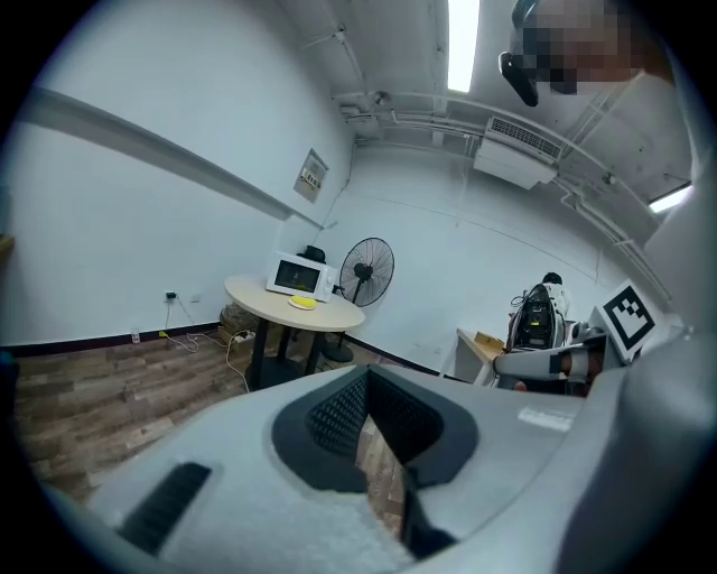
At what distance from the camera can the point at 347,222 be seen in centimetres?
245.2

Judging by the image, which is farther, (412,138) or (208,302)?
(412,138)

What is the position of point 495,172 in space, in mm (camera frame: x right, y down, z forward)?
(1771, -1496, 1647)

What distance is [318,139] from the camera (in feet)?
5.45

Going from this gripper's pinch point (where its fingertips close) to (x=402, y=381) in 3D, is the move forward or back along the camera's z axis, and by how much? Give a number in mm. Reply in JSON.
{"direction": "back", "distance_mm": 25}

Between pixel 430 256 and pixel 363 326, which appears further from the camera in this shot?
pixel 363 326

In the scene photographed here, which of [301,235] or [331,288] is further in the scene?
[301,235]

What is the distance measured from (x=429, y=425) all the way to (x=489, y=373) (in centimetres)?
159.6

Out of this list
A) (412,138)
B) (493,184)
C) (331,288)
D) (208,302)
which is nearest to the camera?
(331,288)

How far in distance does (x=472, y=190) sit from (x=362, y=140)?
6.116 ft

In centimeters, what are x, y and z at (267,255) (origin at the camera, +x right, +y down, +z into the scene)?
(-113.0, -35.4, 184.9)

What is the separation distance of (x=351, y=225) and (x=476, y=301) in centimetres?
203.5

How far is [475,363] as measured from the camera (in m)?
1.91

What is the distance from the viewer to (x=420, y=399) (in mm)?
65

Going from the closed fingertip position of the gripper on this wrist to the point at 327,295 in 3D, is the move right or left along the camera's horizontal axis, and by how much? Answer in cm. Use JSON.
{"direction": "left", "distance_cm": 25.5}

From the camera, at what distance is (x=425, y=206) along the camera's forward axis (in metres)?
2.16

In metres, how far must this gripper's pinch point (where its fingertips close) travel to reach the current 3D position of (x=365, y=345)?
2.39

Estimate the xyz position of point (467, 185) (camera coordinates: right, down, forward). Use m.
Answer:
(1.509, -1.420, 1.988)

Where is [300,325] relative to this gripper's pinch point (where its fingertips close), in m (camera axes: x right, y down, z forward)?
(-0.285, 0.133, 0.620)

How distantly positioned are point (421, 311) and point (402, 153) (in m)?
2.43

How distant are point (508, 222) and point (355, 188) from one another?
7.543ft

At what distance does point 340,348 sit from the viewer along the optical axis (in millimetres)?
1957

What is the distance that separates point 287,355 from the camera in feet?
5.12

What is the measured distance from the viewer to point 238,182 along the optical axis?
3.953ft

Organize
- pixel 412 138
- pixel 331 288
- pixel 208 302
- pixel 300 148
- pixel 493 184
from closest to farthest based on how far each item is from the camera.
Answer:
1. pixel 331 288
2. pixel 208 302
3. pixel 300 148
4. pixel 493 184
5. pixel 412 138

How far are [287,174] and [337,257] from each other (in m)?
1.29

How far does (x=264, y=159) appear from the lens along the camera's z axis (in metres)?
1.22
